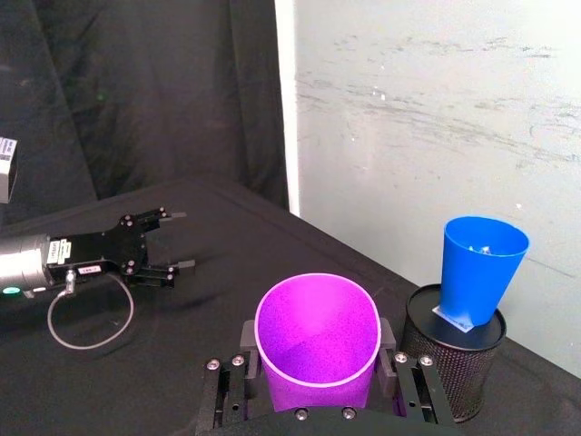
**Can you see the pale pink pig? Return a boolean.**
False

